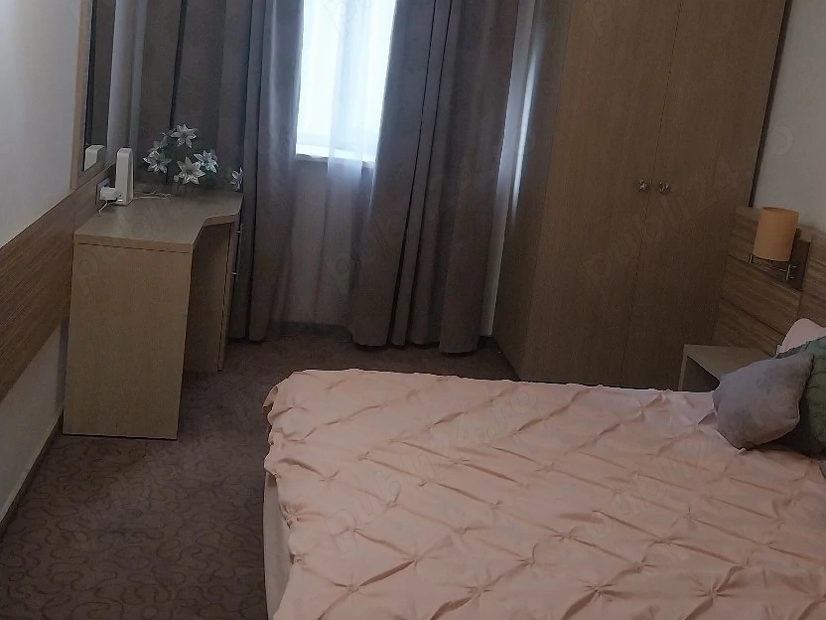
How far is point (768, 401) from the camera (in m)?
2.946
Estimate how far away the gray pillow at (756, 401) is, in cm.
301.7
